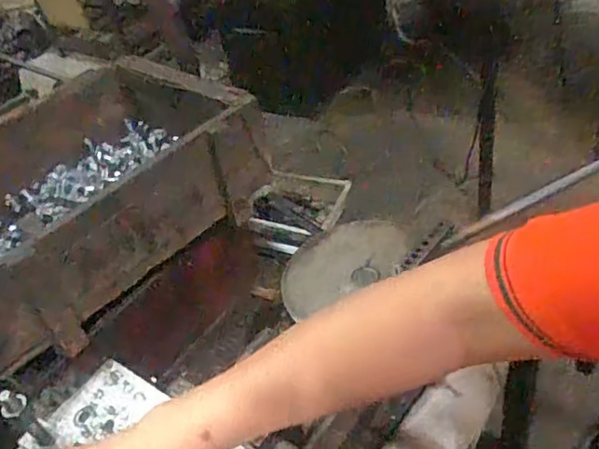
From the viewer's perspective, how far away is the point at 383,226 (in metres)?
0.723

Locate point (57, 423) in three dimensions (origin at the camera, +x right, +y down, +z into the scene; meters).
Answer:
(-0.218, 0.179, 0.513)

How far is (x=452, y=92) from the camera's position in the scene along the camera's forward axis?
913 mm

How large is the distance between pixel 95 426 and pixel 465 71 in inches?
26.96

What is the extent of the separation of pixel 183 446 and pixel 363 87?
2.165 ft

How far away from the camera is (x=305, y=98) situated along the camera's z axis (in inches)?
35.94

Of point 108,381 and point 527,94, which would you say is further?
point 527,94

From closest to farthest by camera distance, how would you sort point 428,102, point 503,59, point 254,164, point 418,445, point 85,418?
point 85,418 < point 418,445 < point 254,164 < point 503,59 < point 428,102

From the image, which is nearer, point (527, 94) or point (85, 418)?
point (85, 418)

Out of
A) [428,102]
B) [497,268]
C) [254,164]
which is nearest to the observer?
[497,268]

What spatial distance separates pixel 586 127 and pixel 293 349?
0.782 metres

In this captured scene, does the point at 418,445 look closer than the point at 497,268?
No

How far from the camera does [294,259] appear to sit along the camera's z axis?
70.9 centimetres

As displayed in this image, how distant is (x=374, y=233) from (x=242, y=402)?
0.389 m

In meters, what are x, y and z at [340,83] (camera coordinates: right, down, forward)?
(0.062, -0.214, 0.881)

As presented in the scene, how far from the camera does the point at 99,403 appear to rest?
1.722ft

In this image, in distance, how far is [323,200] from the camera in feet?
3.274

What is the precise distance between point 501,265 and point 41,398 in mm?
471

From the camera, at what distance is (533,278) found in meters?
0.328

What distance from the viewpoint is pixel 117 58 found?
0.850 m

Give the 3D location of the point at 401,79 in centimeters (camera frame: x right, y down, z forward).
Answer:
(15.2, -21.7, 87.1)

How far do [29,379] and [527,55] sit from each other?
2.499ft

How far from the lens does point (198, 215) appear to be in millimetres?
693
